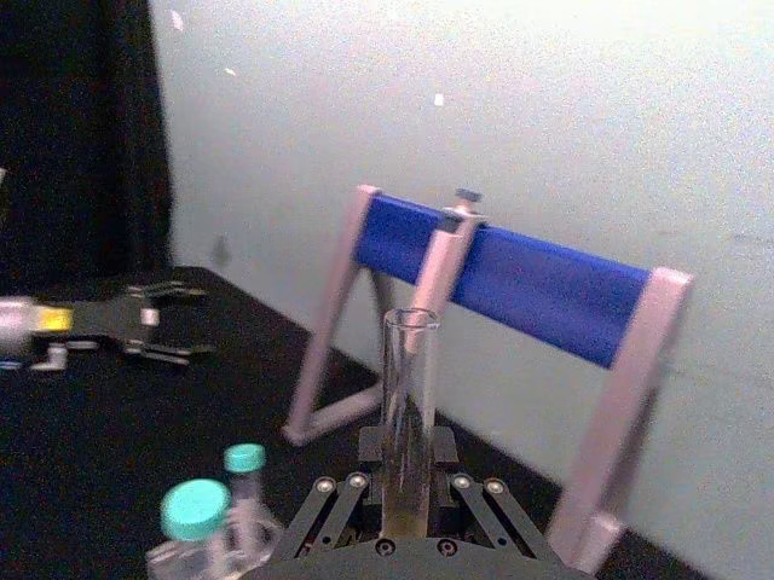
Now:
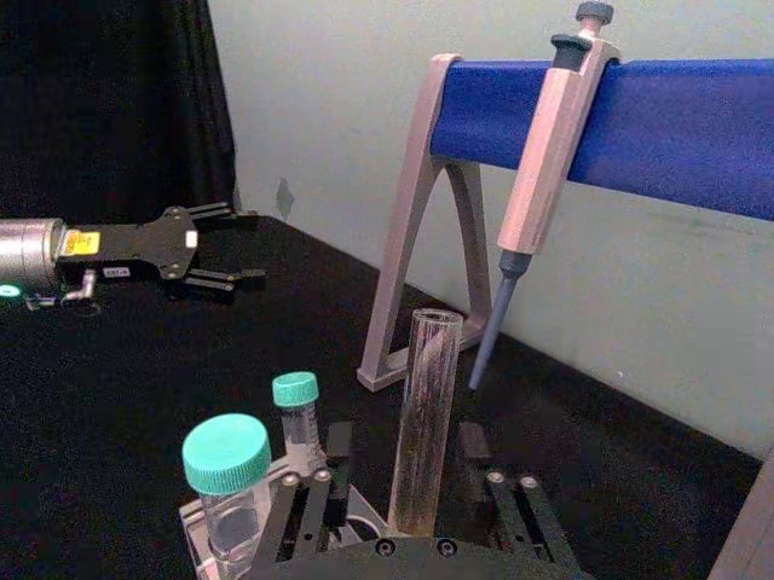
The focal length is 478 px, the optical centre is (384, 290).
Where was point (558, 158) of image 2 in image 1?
[442, 289]
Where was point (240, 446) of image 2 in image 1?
[208, 504]
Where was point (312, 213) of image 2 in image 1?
[247, 271]
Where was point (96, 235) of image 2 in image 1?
[67, 312]
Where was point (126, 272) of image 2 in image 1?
[92, 345]
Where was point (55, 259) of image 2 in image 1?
[30, 334]
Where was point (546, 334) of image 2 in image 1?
[442, 397]
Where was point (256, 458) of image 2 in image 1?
[220, 512]
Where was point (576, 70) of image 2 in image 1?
[455, 234]
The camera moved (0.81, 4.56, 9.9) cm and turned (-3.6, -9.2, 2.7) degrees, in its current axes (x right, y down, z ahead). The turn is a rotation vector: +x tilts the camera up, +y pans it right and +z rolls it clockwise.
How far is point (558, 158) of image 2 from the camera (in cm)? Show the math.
In image 1: (442, 289)
Lens distortion: small
Corrected for the turn = (442, 289) rotated by (3.6, 9.2, -2.7) degrees = (522, 254)
Shift in y = 254 - 158 = 96 px
Pixels from centre = 254 - 290 = -36 px
Depth = (focal length · move down - pixels from centre · move ahead) / shift = (478 · 4.56 - (-36) · 9.9) / 96 = (2179.68 - (-356.4)) / 96 = 2536.08 / 96 = 26.4 cm
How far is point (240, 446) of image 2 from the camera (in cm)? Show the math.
In image 1: (208, 504)
Lens distortion: small
Corrected for the turn = (208, 504) rotated by (3.6, 9.2, -2.7) degrees = (303, 467)
Shift in x = 303 - 240 = 63 px
Pixels from centre = 303 - 384 = -81 px
Depth = (focal length · move right - pixels from centre · move ahead) / shift = (478 · 0.81 - (-81) · 9.9) / 63 = (387.18 - (-801.9)) / 63 = 1189.08 / 63 = 18.9 cm
